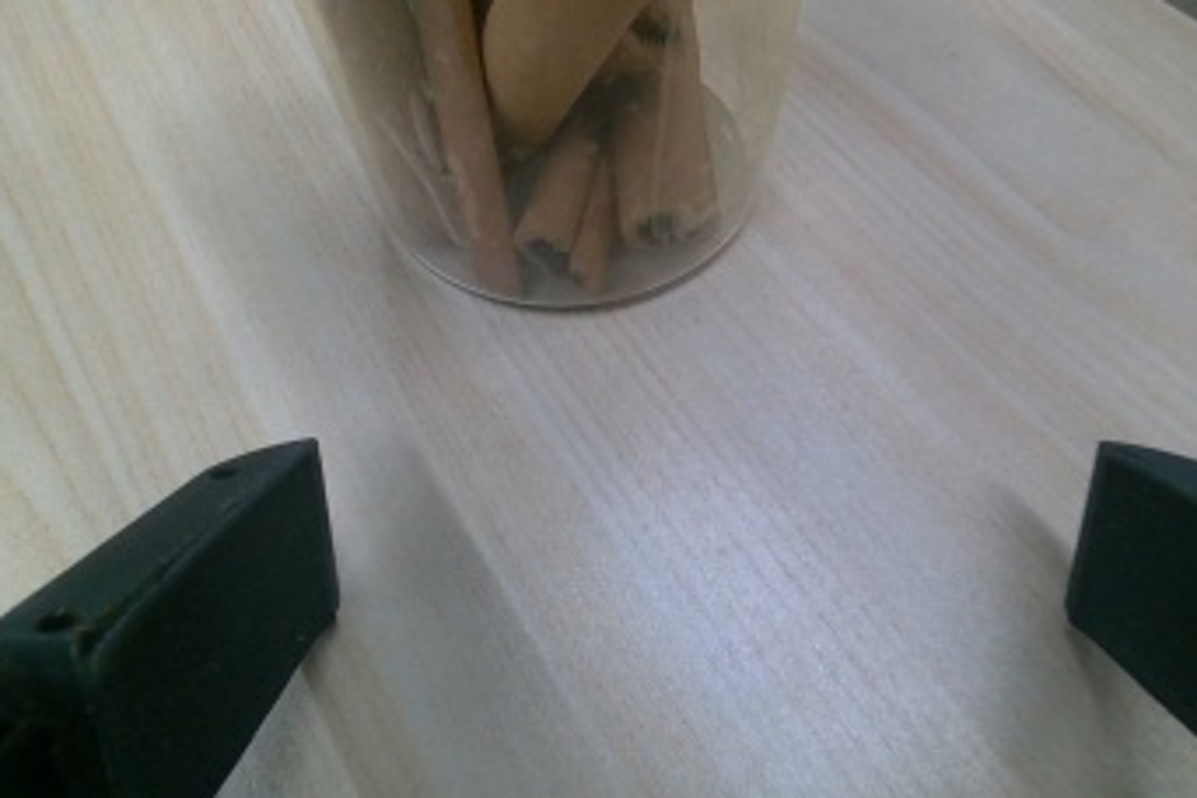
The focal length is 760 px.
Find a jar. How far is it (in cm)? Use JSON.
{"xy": [565, 120], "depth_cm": 9.4}
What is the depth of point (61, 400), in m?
0.110
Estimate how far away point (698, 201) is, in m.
0.109
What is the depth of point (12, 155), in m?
0.132
